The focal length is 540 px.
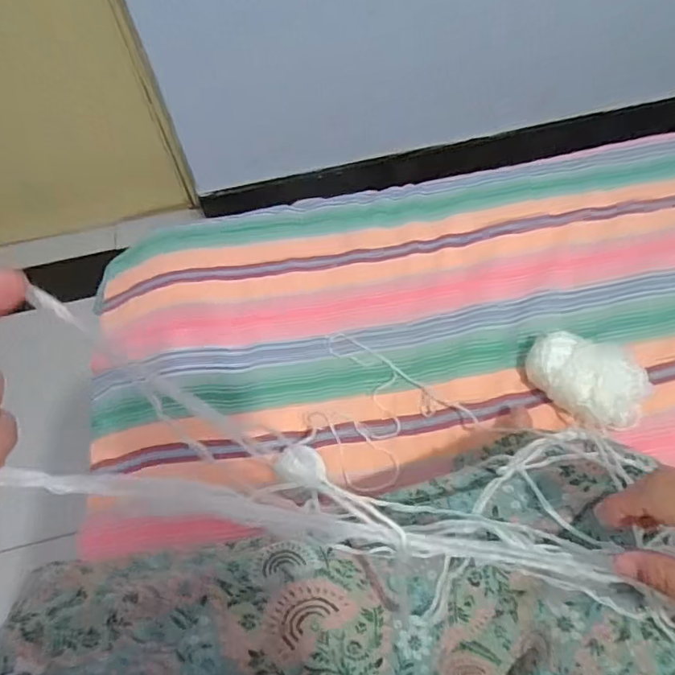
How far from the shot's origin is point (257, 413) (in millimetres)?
632

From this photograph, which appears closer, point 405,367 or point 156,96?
point 405,367

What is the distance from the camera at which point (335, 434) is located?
59.1 cm

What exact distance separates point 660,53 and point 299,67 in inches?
37.15

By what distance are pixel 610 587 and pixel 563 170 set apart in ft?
2.071

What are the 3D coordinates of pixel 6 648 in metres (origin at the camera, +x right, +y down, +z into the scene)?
(-0.228, 0.215, 0.374)

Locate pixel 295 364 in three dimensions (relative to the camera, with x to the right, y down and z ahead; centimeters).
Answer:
(-5.0, 3.2, 64.8)

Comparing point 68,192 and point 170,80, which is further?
point 68,192

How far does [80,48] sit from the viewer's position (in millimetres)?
1409

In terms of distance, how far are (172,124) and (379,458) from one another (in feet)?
3.322

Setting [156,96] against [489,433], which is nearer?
[489,433]

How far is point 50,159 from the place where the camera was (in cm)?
146.5

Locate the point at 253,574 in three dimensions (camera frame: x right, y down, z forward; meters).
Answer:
(-0.063, 0.178, 0.403)

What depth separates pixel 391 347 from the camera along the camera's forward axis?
65.3 centimetres

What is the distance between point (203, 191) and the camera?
53.16 inches

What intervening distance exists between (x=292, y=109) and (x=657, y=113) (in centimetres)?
100.6

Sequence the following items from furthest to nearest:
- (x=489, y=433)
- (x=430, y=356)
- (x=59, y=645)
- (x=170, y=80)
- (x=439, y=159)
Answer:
(x=439, y=159) → (x=170, y=80) → (x=430, y=356) → (x=489, y=433) → (x=59, y=645)

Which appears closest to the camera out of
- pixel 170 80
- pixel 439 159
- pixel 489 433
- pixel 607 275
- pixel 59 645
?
pixel 59 645

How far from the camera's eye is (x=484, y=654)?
38.7cm

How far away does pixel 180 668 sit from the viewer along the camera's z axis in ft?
1.214

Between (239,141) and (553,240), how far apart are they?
0.899 m

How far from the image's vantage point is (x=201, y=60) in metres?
1.240

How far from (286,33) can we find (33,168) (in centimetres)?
75.7
